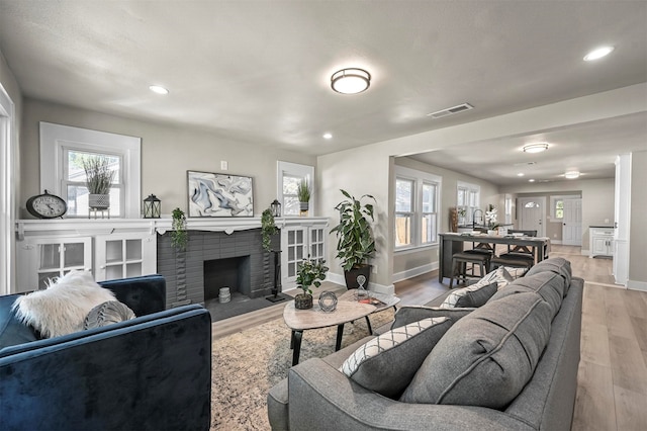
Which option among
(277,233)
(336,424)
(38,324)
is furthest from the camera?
(277,233)

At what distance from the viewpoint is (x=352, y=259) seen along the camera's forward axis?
4387mm

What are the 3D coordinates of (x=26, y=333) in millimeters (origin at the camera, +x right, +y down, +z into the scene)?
(-1420, 564, 1359)

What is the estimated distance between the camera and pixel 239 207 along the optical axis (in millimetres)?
4246

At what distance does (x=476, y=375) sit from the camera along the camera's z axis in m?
0.78

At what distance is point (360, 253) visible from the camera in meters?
4.38

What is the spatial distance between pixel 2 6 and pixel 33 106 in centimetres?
169

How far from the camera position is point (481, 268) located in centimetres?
468

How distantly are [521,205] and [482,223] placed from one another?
4.15m

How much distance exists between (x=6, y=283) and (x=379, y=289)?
4075mm

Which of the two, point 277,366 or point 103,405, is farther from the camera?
point 277,366

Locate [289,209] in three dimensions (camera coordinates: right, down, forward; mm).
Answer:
(-602, -99, 5051)

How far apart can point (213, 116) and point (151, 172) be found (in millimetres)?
1108

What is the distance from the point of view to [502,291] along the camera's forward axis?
4.73 ft

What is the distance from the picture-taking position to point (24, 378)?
40.8 inches

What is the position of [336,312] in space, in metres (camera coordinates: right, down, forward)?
(0.11, 0.80, 2.37)

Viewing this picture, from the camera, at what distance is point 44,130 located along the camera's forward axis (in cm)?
288

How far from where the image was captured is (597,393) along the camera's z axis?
6.50 feet

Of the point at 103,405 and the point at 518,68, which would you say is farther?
the point at 518,68

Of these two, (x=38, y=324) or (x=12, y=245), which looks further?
(x=12, y=245)

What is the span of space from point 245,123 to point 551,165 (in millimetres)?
6545

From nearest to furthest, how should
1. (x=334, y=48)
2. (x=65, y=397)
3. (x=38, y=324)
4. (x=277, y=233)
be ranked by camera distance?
(x=65, y=397), (x=38, y=324), (x=334, y=48), (x=277, y=233)

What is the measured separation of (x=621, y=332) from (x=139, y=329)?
14.2ft
